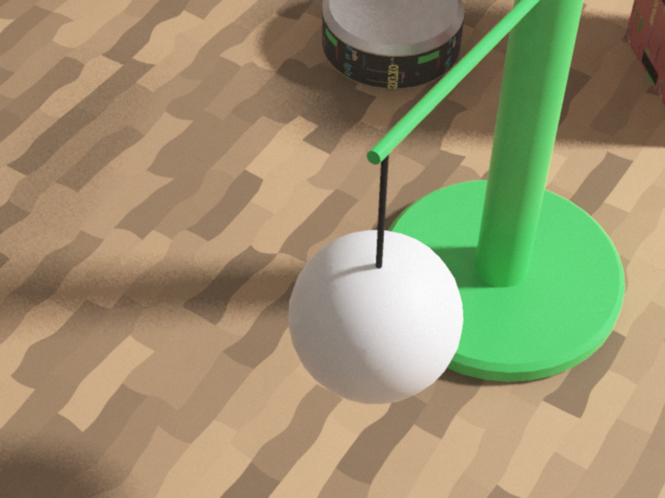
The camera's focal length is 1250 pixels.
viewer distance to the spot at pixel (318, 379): 46.8 centimeters
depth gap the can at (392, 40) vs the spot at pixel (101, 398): 11.5 centimeters
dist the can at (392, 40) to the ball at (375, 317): 31.2 centimeters
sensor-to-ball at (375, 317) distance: 44.5 centimeters
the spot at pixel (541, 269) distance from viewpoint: 64.0 centimeters
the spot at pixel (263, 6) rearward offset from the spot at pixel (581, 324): 17.5 centimeters
